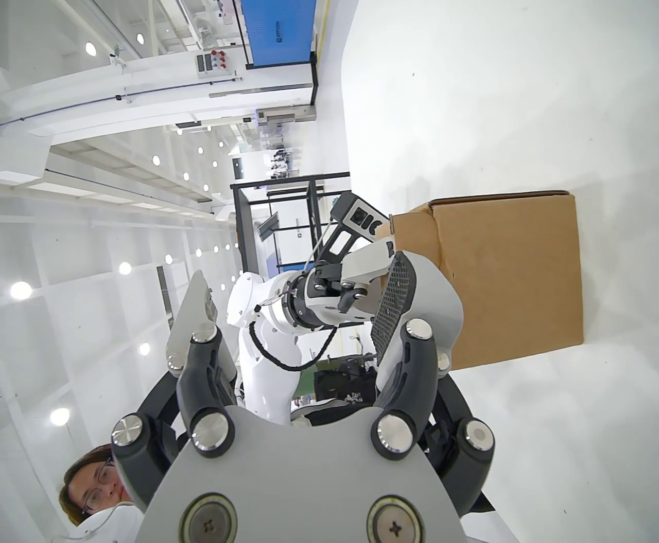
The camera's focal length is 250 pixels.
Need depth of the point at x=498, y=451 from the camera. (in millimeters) Estimated at 189 millimeters.
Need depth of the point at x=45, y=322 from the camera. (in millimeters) Estimated at 3120 millimeters.
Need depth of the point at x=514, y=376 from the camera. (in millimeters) Estimated at 168 millimeters.
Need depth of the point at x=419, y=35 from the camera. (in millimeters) Estimated at 221 millimeters.
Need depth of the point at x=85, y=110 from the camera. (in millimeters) Estimated at 2923 millimeters.
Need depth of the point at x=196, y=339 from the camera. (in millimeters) Estimated at 86 millimeters.
